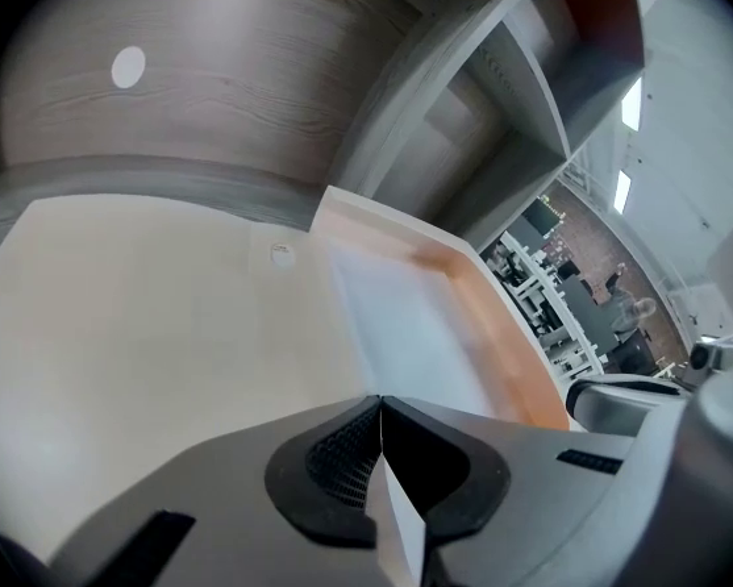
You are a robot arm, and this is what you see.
Relative to the camera, the point at (x=298, y=324) sits at a depth of 5.3in.
In this image, the depth of the point at (x=220, y=295) is roughly 4.5in.
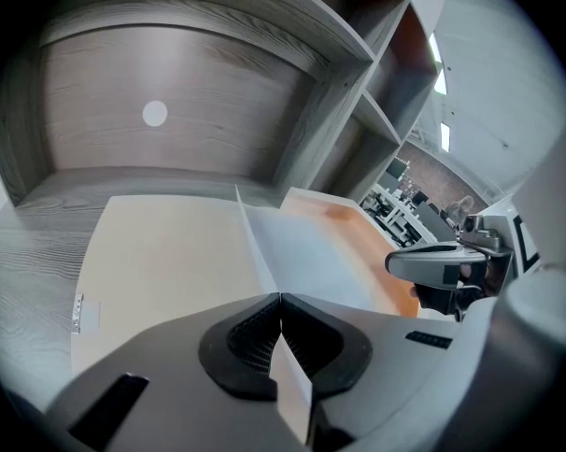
Relative to the camera, the point at (x=230, y=104) sits at a depth of 8.4in.
In this image, the depth of the point at (x=181, y=260) is roughly 5.2in.
